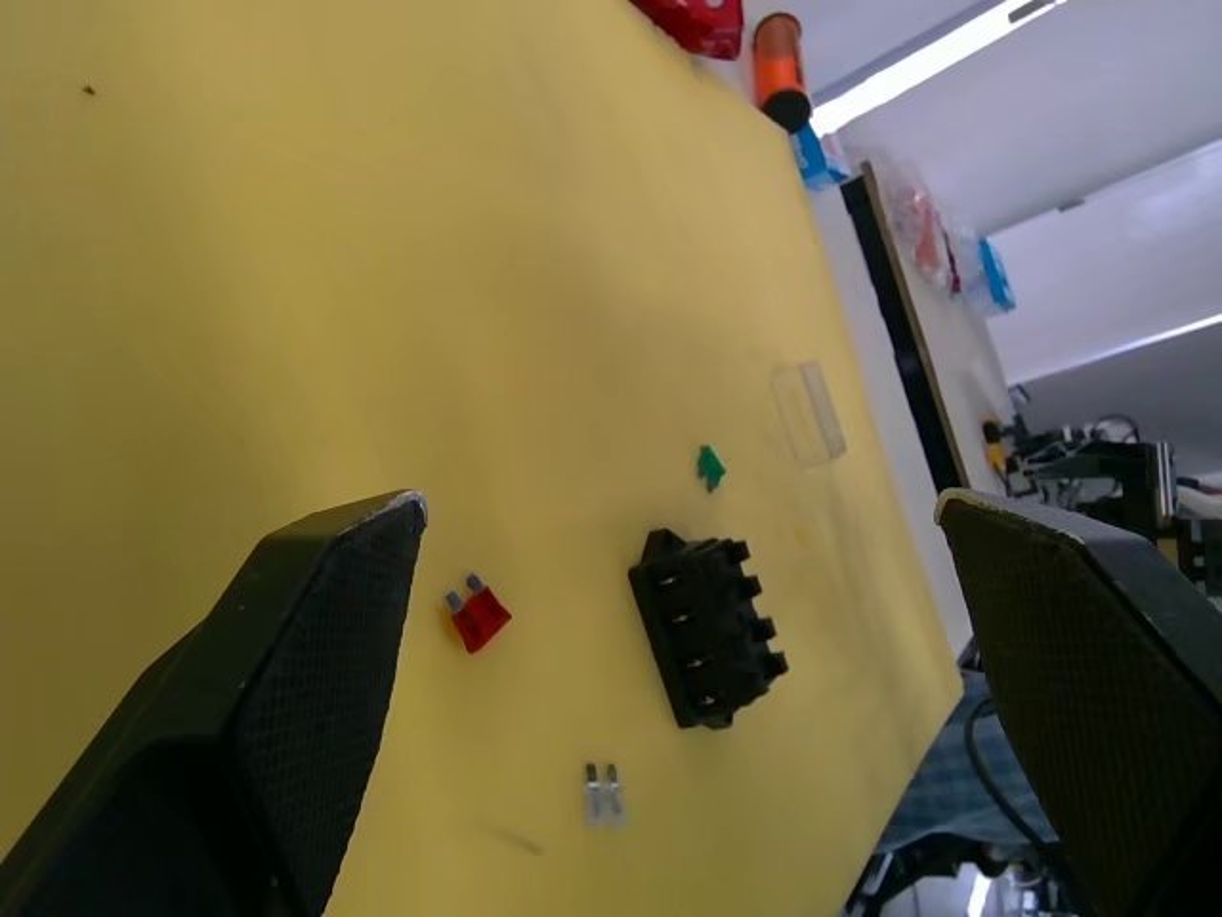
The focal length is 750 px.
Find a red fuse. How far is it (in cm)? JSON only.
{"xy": [482, 616], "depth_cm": 21.0}
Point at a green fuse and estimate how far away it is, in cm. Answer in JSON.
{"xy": [711, 469], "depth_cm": 34.7}
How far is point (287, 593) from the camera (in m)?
0.068
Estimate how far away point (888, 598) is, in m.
0.507
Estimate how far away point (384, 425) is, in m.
0.204
